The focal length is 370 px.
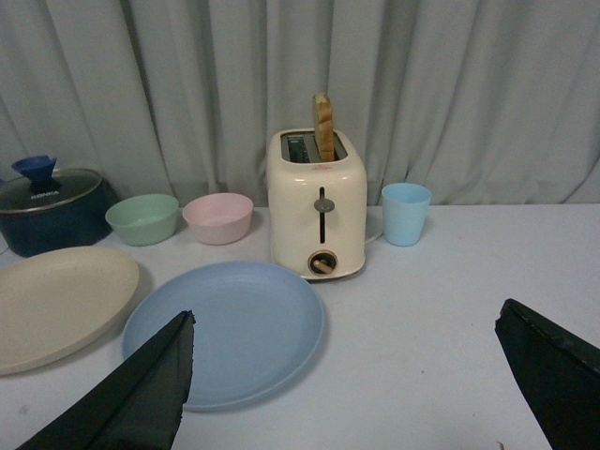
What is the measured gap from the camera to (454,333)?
1.453 feet

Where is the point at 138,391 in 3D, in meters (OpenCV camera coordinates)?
(-0.031, 0.031, 0.071)

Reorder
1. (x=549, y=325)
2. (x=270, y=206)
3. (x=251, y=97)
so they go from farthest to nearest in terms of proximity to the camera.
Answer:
(x=251, y=97) > (x=270, y=206) > (x=549, y=325)

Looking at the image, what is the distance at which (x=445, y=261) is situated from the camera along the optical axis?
56.7 cm

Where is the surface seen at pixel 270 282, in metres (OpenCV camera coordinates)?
(-0.041, 0.073, 0.512)

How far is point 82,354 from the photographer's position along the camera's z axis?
0.423 meters

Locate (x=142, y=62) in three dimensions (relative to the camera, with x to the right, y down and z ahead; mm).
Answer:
(-252, -266, 588)

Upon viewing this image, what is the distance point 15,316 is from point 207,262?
0.826 feet

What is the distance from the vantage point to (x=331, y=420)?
0.351 m

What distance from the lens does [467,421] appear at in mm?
348

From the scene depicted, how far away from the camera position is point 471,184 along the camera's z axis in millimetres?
692

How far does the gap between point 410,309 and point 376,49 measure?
1.228 feet

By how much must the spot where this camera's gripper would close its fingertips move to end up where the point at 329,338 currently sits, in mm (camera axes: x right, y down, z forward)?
(26, 106, 337)

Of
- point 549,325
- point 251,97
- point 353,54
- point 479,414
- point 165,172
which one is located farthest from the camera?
point 165,172

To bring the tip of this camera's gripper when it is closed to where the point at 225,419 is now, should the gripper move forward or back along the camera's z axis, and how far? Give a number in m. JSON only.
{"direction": "forward", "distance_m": 0.253}

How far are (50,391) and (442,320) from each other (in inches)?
17.54

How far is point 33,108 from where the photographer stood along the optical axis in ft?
2.024

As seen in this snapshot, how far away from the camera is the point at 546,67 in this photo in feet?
1.877

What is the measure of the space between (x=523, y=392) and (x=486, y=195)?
69.3cm

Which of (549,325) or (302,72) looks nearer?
(549,325)

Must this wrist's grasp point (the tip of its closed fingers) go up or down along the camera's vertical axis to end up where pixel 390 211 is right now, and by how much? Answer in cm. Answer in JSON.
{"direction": "up", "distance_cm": 5.1}

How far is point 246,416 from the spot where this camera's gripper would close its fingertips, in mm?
305

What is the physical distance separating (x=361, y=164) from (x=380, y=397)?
27.6 cm

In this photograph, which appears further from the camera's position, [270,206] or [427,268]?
[427,268]

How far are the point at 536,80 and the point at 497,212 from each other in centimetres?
23.1

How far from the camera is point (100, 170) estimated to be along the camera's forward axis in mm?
680

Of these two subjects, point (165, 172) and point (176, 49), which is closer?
point (176, 49)
